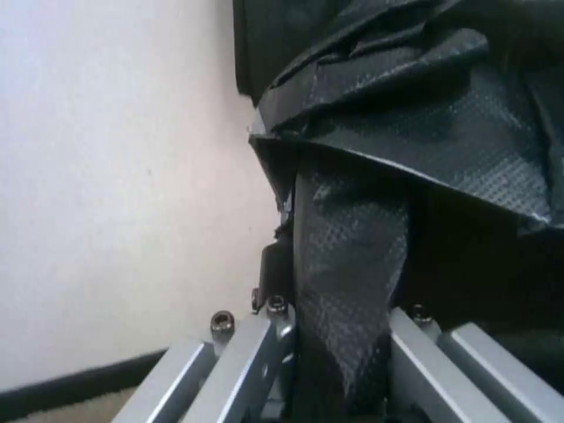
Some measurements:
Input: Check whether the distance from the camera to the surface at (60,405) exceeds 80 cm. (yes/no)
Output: no
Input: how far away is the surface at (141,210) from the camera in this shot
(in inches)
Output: ~16.0 in
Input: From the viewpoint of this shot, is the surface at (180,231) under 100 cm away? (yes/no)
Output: yes
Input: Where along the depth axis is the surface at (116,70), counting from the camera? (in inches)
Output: ~12.3 in
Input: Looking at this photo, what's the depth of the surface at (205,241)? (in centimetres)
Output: ~45.8 cm
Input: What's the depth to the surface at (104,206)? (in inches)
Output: ~15.3 in
